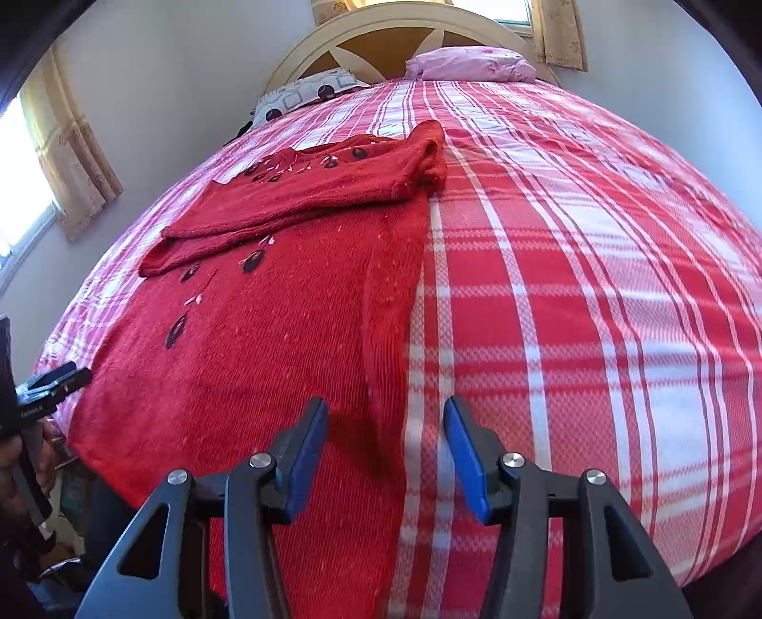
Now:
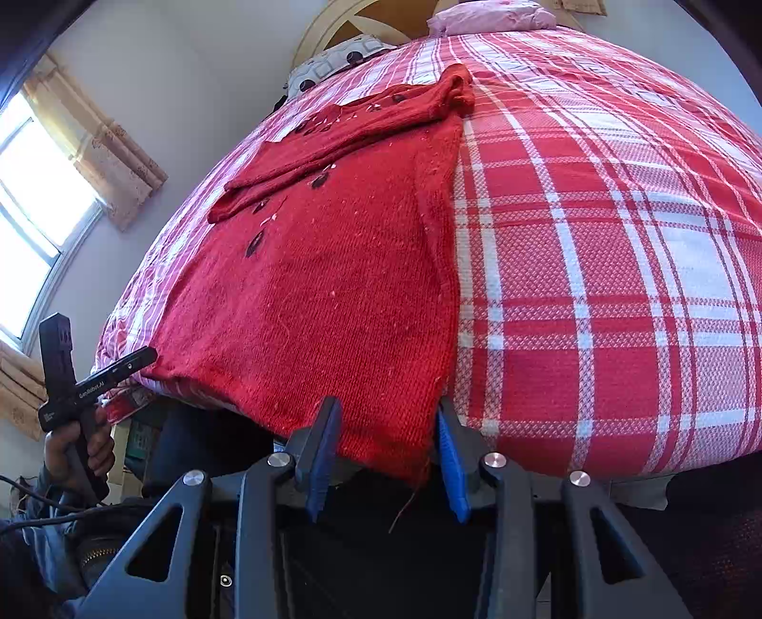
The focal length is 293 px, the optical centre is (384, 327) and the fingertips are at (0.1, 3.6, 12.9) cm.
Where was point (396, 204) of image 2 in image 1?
[335, 338]
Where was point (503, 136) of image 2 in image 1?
[479, 241]
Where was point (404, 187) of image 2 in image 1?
[347, 312]
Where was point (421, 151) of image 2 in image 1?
[375, 255]
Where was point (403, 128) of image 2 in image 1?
[357, 205]
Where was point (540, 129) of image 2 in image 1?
[524, 232]
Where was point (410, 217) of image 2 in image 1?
[351, 367]
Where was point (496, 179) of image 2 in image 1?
[465, 317]
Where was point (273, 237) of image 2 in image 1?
[193, 335]
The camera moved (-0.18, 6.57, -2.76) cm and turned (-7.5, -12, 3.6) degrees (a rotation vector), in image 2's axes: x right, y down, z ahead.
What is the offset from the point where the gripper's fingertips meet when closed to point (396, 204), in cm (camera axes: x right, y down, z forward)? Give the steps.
Match in image 1: (335, 338)
Lens distortion: too large to triangulate
Depth by eye ≈ 17.7 cm
Right of the camera ≈ 0.8 cm
Down from the camera ≈ -8.0 cm
Offset = (right, down, depth) - fingertips = (0.8, -8.0, 17.7) - (0.1, 3.6, 12.9) = (0.7, -11.6, 4.8) cm
Would the fingertips close on that exact spot? no
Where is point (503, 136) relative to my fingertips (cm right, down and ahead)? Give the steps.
Match in image 1: (479, 241)
Lens distortion: too large to triangulate
Depth by eye ≈ 17.7 cm
Right of the camera ≈ 9.2 cm
Down from the camera ≈ -14.7 cm
Offset = (right, down, depth) - fingertips = (9.2, -14.7, 17.7) - (0.1, 3.6, 12.9) = (9.1, -18.3, 4.8) cm
Would the fingertips close on that exact spot? no
